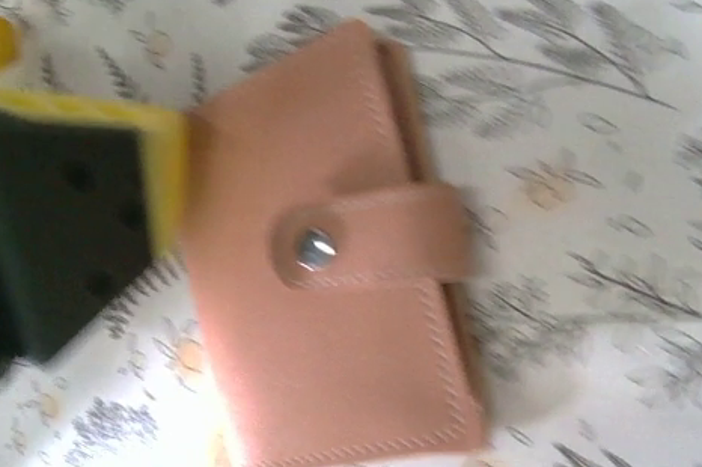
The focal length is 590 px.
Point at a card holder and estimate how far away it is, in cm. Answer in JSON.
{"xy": [332, 356], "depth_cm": 14.6}
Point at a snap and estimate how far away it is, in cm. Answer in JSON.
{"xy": [309, 247], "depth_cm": 14.2}
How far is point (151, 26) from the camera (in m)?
0.187
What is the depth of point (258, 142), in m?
0.154
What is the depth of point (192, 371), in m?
0.192
